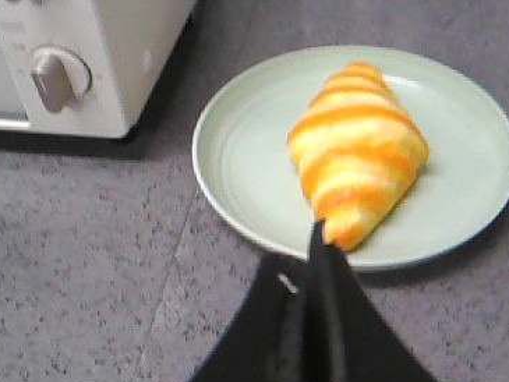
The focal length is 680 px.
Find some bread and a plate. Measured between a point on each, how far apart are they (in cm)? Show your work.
Bread: at (359, 149), depth: about 38.6 cm
Plate: at (247, 174), depth: about 43.0 cm
Gap across the image: about 6.8 cm
Depth gap = 43.0 - 38.6 = 4.4 cm
Straight-line distance = sqrt(gap across the image^2 + depth gap^2) = sqrt(6.8^2 + 4.4^2) = 8.1 cm
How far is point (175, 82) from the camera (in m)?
0.515
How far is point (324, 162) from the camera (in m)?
0.389
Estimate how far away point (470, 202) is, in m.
0.398
